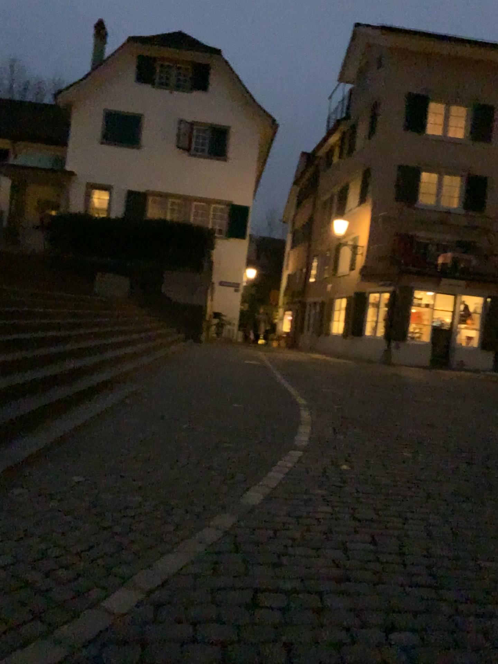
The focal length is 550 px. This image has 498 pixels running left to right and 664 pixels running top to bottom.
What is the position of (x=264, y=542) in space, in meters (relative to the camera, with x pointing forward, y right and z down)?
(3.16, 0.09, 1.24)

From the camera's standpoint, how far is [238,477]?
170 inches

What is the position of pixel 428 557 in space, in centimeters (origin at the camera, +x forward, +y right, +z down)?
(313, 102, 132)

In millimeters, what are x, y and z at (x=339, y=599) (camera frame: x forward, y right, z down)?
(2588, 429, 1283)

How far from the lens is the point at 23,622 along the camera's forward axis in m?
2.18

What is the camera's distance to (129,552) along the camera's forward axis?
2850mm

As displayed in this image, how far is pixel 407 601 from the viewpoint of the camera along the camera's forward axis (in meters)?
2.62

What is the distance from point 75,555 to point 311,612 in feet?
3.86

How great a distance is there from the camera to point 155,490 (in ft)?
12.4

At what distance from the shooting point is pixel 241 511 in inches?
142

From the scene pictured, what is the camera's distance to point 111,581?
257 centimetres

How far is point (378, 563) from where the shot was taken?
300 cm

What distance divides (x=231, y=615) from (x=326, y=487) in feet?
6.45

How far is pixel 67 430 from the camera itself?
4.78 m
